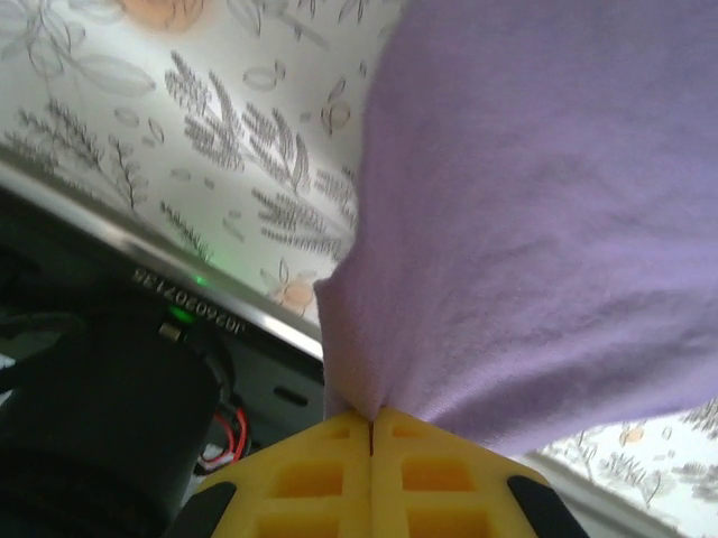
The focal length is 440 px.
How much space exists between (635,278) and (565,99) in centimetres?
7.3

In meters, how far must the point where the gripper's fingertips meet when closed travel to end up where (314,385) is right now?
0.09

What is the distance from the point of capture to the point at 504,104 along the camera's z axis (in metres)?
0.12

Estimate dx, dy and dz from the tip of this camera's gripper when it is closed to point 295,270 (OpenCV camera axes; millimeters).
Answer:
(-26, -34, 63)

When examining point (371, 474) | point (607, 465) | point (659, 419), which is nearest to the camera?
point (371, 474)

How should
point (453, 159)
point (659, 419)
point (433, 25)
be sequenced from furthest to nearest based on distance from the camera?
point (659, 419) > point (453, 159) > point (433, 25)

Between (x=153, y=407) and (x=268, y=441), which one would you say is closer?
(x=153, y=407)

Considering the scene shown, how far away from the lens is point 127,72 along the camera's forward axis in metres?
0.12

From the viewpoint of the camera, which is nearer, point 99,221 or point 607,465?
point 99,221

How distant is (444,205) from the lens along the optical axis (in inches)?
5.56

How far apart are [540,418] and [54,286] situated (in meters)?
0.20

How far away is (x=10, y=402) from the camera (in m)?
0.12

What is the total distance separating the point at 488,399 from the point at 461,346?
0.096 ft

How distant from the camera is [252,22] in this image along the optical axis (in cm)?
11.3

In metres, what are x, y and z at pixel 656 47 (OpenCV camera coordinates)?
(0.076, -0.058, 0.112)

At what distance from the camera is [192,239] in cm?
15.1

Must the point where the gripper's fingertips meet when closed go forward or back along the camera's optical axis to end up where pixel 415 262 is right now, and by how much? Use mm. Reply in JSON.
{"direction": "forward", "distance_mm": 56}

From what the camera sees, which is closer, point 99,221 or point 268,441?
point 99,221

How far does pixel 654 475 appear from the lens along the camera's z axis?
0.22 meters

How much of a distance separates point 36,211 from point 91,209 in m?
0.02

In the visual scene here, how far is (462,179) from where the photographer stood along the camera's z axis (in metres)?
0.14

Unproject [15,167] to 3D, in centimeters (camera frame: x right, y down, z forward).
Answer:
(-11.1, -3.3, 13.8)

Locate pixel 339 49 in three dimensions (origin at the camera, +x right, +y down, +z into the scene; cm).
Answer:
(-0.6, -5.9, 11.6)

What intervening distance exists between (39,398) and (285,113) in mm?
106

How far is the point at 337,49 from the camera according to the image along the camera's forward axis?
11.6 centimetres

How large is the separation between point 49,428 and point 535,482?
0.395 feet

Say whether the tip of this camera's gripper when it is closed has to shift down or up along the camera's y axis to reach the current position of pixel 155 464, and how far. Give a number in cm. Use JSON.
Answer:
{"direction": "down", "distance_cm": 2.3}
